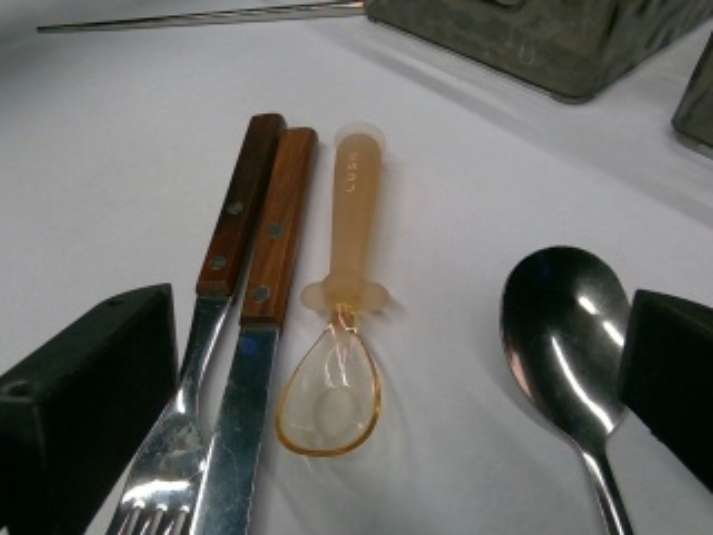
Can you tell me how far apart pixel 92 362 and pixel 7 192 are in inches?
8.38

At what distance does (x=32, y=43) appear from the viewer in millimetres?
337

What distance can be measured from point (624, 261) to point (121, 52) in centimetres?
31.1

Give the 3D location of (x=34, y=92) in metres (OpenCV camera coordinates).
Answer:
(-0.195, -0.106, 0.287)

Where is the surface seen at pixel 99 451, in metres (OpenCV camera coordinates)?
(-0.035, 0.025, 0.065)

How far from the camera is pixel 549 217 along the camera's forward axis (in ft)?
0.55

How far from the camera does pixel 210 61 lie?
0.913ft

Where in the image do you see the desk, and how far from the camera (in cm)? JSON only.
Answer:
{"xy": [18, 168], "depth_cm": 23.7}

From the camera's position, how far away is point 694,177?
0.557 ft

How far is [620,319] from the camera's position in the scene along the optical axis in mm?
126

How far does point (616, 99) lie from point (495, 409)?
0.494ft

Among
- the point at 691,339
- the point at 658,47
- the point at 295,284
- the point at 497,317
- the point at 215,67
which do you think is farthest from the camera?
the point at 215,67

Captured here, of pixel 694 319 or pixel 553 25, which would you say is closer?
pixel 694 319

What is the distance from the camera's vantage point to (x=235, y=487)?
119mm

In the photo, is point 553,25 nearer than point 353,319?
No

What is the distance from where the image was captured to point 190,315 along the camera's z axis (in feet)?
0.53

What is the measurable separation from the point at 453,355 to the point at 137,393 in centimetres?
9.0

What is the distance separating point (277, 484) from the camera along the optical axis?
0.12 meters
